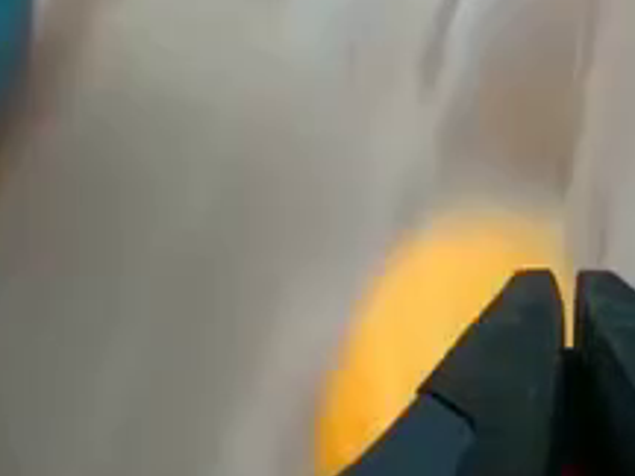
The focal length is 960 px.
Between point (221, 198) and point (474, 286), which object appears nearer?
point (474, 286)

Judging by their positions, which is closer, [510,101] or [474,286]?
[474,286]

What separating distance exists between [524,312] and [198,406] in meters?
0.141

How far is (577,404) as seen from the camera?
0.289 feet

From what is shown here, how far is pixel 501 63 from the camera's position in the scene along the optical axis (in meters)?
0.271

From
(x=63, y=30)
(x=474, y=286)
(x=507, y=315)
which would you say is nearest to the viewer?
(x=507, y=315)

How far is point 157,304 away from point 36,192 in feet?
0.130

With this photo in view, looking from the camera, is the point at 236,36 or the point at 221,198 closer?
the point at 221,198

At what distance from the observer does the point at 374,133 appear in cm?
25.5

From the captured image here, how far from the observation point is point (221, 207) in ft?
0.789

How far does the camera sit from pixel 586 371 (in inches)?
3.40

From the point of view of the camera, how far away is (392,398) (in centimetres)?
17.4

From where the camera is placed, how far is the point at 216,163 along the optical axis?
0.246 m

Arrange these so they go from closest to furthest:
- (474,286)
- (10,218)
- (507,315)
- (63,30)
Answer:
(507,315)
(474,286)
(10,218)
(63,30)

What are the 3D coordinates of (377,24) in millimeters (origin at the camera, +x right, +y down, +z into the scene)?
(18, -61, 271)

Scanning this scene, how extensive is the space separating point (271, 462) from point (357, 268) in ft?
0.165

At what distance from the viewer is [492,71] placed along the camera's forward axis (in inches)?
10.63

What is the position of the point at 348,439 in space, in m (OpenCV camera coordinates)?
(0.006, 0.036, 0.179)

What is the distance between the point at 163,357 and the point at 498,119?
110mm

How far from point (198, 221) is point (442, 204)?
62 millimetres

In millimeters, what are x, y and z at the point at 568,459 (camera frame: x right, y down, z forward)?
(24, 21, 89)

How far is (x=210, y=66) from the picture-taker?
25.8 cm

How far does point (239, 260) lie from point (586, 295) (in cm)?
14.9
